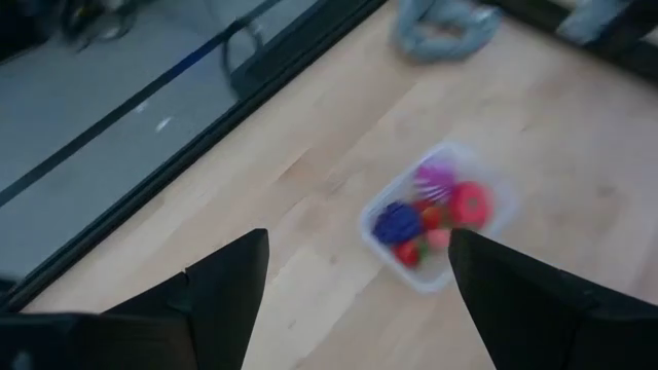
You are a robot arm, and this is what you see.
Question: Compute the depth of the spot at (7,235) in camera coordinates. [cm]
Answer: Somewhere near 135.9 centimeters.

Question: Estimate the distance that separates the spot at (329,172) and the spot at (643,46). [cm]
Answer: Just about 53.3 centimeters.

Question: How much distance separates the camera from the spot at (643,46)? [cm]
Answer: 51.9 centimeters or so.

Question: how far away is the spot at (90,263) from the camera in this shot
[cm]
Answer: Looks like 42.9 centimeters.

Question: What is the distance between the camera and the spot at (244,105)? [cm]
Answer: Roughly 50.9 centimeters.

